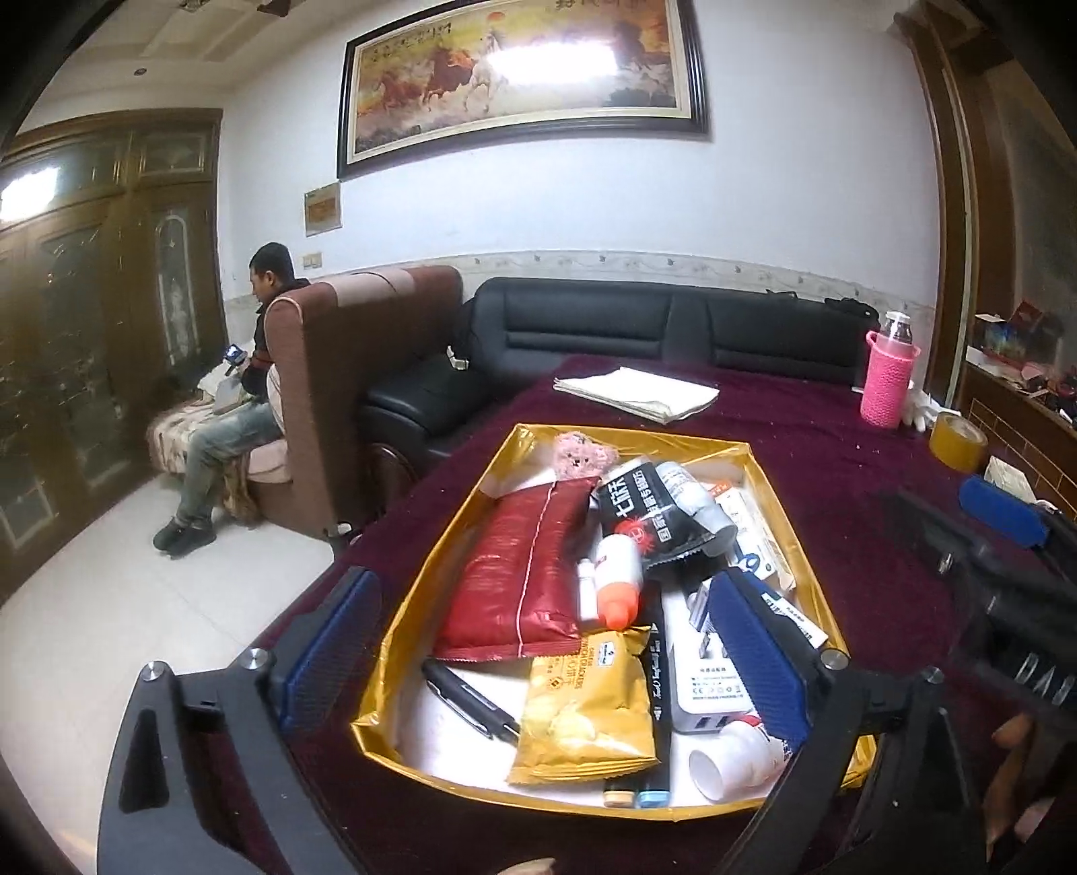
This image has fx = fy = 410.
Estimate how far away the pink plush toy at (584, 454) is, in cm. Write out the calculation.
Real size: about 5.7 cm
Endpoints: (552, 456), (618, 453)
Size in pixels = sqrt((618 - 552)^2 + (456 - 453)^2) = 66 px
Distance = focal length * real size / size in pixels = 410 * 5.7 / 66 = 35.4 cm
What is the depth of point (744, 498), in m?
0.30
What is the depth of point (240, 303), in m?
2.18
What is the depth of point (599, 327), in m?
1.47
